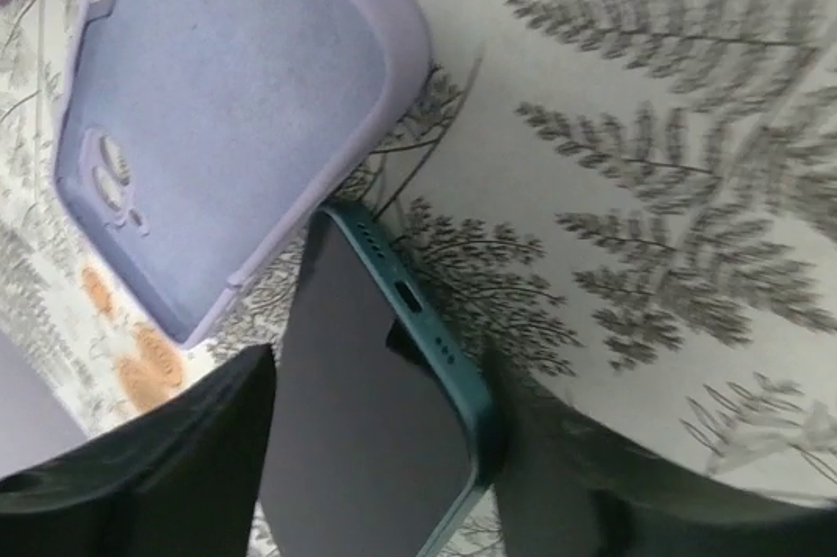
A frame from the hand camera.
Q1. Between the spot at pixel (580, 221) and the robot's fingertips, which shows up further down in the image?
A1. the robot's fingertips

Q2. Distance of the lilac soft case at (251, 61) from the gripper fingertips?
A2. 2.9 in

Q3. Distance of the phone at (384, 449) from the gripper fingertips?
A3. 0.7 in

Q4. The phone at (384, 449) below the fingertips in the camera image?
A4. yes

